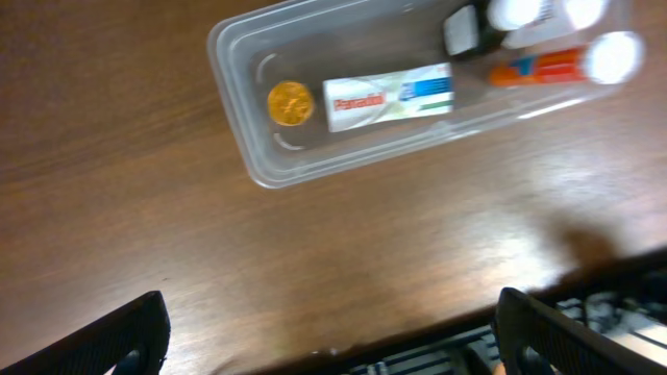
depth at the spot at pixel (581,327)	2.8in
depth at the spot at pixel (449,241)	16.0in
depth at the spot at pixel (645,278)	16.4in
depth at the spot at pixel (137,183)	14.3in
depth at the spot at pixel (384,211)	15.5in
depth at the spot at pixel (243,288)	15.8in
